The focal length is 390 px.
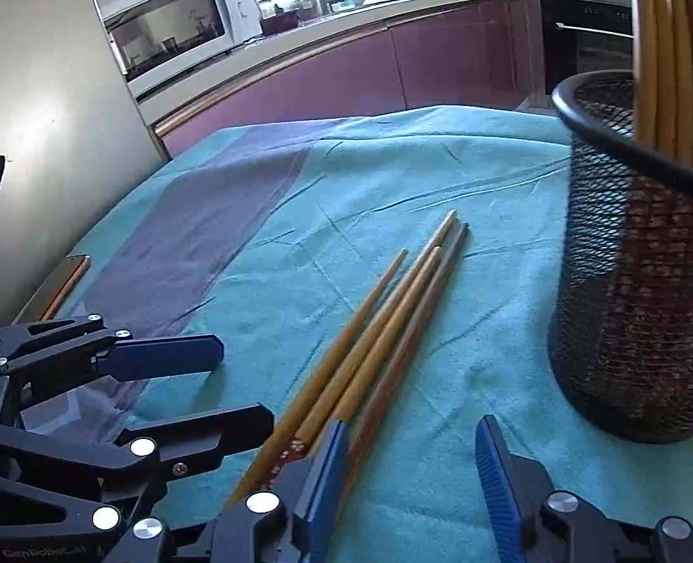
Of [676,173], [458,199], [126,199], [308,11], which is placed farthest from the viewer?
[308,11]

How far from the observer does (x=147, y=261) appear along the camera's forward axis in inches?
10.66

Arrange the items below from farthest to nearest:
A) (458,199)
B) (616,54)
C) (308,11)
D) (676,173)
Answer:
1. (616,54)
2. (308,11)
3. (458,199)
4. (676,173)

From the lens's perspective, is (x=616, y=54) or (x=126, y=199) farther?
(x=616, y=54)

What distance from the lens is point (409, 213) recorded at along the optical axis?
0.210m

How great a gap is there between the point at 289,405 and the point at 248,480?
0.102ft

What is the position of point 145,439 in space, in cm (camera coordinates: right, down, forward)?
(-6.0, 4.2, 9.5)

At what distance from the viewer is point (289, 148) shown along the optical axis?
309 mm

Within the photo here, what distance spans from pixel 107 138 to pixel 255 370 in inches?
18.18

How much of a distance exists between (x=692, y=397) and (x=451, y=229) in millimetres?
137

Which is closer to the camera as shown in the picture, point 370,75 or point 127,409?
point 127,409

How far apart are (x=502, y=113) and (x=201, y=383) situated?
0.273 metres

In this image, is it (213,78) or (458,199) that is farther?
(213,78)

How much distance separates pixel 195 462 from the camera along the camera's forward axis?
100 millimetres

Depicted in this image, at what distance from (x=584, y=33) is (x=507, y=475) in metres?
2.368

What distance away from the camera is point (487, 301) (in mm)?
151

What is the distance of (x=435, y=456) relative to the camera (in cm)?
11.3

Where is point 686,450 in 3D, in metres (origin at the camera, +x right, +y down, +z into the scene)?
(0.109, 0.052, 0.082)

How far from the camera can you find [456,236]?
0.184m

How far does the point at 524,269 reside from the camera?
157mm

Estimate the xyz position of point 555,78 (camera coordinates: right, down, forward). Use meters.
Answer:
(1.142, -1.242, 1.830)

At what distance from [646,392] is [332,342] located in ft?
0.375

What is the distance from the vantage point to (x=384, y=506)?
106mm
